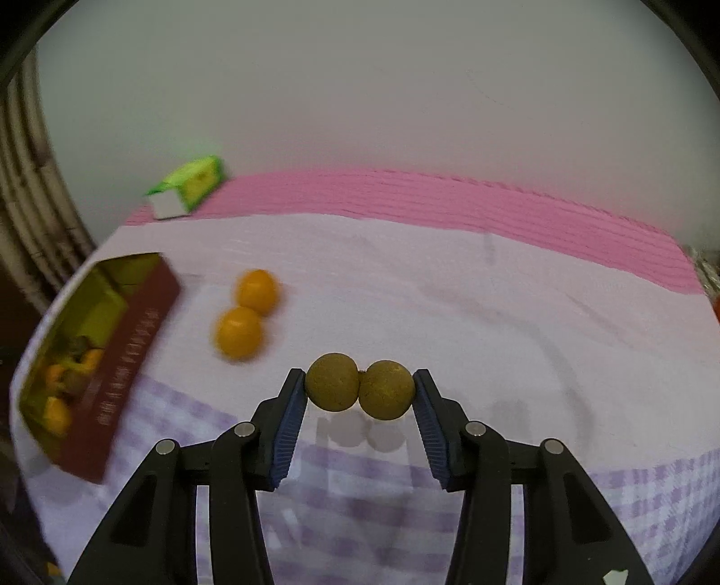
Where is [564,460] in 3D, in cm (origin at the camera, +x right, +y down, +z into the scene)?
(5.8, 4.4, 5.3)

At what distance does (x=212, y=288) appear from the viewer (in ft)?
0.830

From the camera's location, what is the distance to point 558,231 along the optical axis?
0.915 feet

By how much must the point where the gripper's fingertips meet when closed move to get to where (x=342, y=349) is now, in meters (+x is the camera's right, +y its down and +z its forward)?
(-0.013, -0.005, 0.069)

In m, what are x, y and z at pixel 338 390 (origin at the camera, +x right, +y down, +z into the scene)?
(-0.008, 0.033, 0.106)

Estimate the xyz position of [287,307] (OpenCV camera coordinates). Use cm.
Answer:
(-6.0, 0.2, 22.9)

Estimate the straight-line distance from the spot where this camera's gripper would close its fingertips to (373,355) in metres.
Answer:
0.065

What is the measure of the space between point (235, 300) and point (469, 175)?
367mm

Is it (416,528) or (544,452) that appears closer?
(544,452)

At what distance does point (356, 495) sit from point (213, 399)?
0.119 meters

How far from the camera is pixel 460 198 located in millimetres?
332

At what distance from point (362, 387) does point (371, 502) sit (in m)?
0.080

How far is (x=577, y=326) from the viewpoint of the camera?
18.6 centimetres

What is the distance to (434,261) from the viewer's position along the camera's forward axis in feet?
0.828

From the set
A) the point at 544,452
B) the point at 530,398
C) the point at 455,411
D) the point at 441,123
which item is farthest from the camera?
the point at 441,123

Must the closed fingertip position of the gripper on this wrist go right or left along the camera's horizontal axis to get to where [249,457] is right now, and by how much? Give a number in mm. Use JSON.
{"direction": "left", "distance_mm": 32}

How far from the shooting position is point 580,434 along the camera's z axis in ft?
0.426

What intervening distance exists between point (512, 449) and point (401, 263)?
204 mm

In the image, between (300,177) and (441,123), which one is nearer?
(441,123)

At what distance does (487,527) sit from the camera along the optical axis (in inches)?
1.55

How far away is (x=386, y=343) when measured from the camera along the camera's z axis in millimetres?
199

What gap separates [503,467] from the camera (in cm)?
5.6

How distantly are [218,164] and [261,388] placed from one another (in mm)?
466

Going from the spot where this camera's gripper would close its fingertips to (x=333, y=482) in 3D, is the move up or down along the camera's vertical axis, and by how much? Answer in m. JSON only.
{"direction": "down", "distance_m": 0.066}

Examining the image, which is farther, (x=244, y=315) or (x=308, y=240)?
(x=308, y=240)

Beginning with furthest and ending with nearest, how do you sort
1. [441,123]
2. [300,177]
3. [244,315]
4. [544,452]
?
1. [300,177]
2. [441,123]
3. [244,315]
4. [544,452]

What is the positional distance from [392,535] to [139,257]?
342mm
